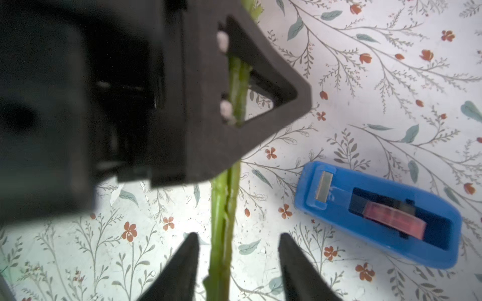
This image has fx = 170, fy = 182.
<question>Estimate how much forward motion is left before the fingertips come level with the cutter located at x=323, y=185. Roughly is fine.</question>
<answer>6 cm.</answer>
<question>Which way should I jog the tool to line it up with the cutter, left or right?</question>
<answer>Right.</answer>
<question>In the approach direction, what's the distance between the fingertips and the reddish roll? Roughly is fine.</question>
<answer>3 cm.</answer>
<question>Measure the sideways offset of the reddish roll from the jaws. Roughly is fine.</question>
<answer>12 cm right.</answer>
